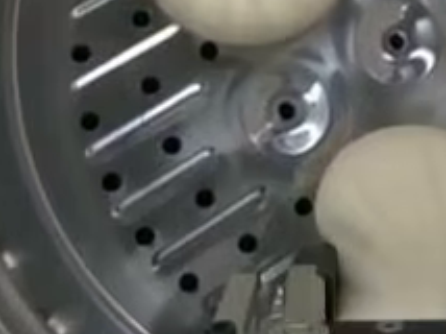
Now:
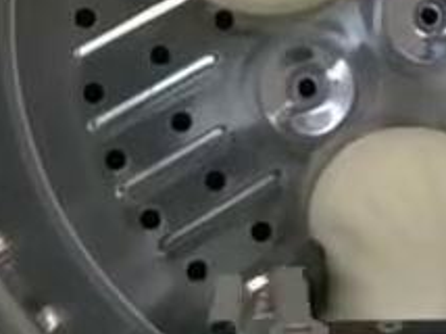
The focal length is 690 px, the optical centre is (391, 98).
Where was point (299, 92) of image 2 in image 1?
[279, 115]
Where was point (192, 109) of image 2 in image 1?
[181, 133]
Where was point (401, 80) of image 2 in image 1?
[372, 101]
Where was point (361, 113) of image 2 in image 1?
[337, 132]
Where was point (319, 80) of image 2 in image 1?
[298, 103]
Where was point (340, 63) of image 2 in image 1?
[316, 87]
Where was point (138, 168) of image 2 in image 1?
[133, 189]
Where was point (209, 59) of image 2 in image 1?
[195, 87]
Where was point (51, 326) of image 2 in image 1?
[60, 331]
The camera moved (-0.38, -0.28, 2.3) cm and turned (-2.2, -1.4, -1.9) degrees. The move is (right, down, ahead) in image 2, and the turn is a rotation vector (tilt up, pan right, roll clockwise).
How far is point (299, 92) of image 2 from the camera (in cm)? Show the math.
In image 1: (279, 115)
Lens distortion: small
With the camera's turn undone = (279, 115) rotated by (2.2, 1.4, 1.9) degrees = (296, 85)
Parallax in y = 85 - 92 = -7 px, too small to triangulate
Depth ≈ 24.0 cm
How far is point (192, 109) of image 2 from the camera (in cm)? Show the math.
In image 1: (181, 133)
Lens distortion: small
With the camera's turn undone = (181, 133) rotated by (2.2, 1.4, 1.9) degrees = (199, 100)
Parallax in y = 100 - 109 = -9 px, too small to triangulate
Depth ≈ 23.3 cm
